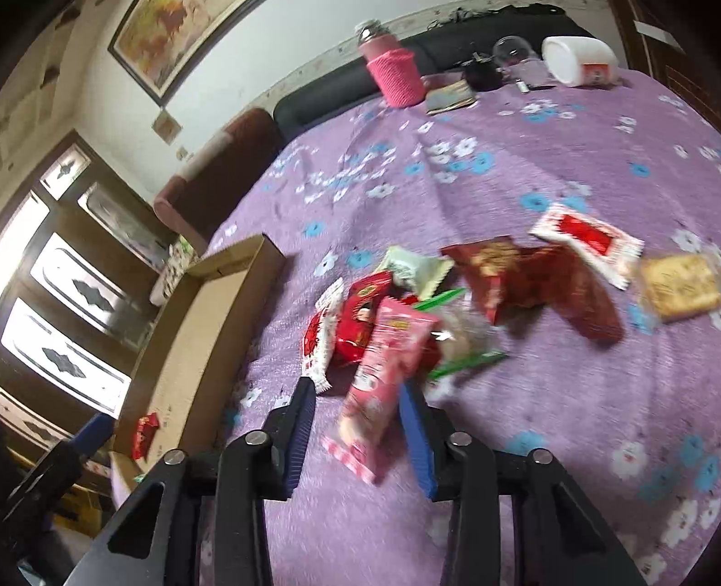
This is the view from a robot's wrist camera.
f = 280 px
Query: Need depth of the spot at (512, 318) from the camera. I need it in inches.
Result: It's roughly 5.4 in from the lens.
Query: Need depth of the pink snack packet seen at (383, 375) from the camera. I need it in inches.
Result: It's roughly 5.0 in from the lens.
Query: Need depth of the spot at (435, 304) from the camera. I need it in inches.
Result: It's roughly 6.0 in from the lens.
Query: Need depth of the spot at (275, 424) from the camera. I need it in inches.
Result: It's roughly 3.3 in from the lens.
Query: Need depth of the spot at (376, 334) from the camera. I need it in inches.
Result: It's roughly 5.4 in from the lens.
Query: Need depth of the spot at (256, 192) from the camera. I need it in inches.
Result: It's roughly 19.9 in from the lens.
